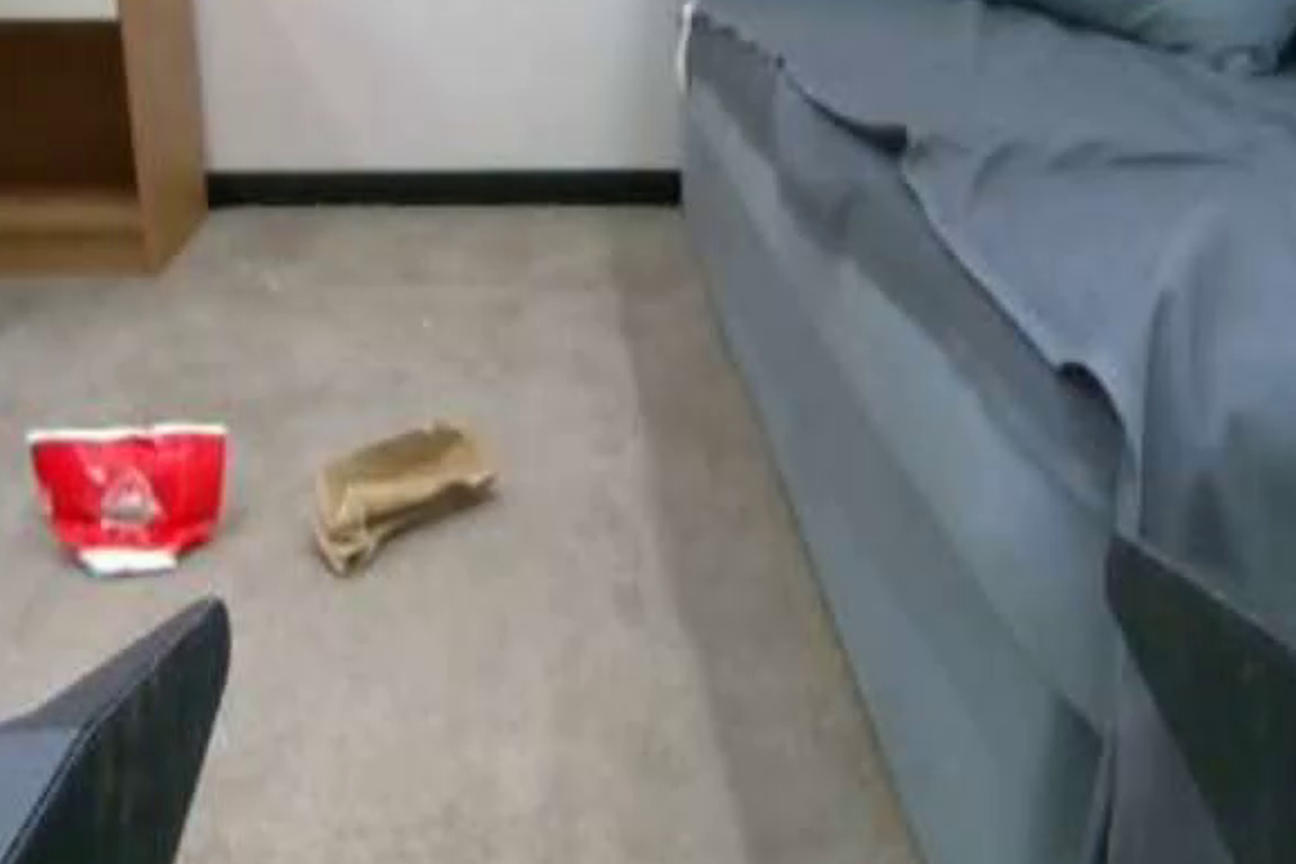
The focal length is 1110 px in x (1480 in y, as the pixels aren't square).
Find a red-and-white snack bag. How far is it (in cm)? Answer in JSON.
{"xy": [133, 495], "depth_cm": 96.9}
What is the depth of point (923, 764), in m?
0.670
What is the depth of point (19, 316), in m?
1.468
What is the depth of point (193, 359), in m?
1.350
